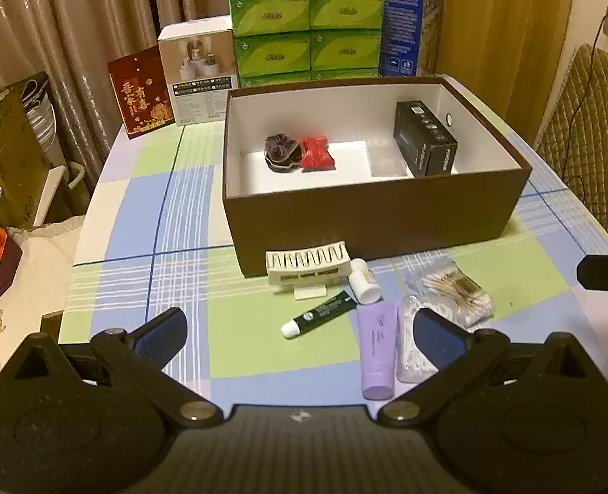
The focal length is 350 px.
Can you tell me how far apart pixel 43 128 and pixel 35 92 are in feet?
0.527

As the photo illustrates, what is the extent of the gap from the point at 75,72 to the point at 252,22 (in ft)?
4.064

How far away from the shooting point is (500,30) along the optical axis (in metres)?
0.677

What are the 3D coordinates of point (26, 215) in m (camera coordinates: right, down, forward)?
(-0.927, -0.089, 0.884)

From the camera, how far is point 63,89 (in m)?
1.158

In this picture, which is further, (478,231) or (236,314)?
(478,231)

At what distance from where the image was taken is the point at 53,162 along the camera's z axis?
123.5cm

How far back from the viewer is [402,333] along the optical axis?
31.3 centimetres

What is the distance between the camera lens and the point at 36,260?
749 millimetres

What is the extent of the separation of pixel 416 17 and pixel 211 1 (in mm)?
1085

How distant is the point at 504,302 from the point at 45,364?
0.412 meters

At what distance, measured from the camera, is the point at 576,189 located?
0.784 meters

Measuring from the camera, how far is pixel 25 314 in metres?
0.642

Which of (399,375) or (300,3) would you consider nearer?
(399,375)

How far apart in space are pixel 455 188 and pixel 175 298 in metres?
0.326

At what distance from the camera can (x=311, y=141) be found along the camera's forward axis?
518mm

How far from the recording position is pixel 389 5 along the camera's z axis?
19.90 inches

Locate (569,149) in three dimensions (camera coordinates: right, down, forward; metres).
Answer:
(0.795, -0.277, 0.779)

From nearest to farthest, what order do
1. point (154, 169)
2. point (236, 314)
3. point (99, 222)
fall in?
point (236, 314), point (99, 222), point (154, 169)

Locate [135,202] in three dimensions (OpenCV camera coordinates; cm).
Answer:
(-25.4, -6.5, 47.7)

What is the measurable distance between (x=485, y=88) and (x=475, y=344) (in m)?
0.988

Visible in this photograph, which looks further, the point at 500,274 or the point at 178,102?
the point at 178,102

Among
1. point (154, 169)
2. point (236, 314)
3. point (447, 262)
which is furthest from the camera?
point (154, 169)
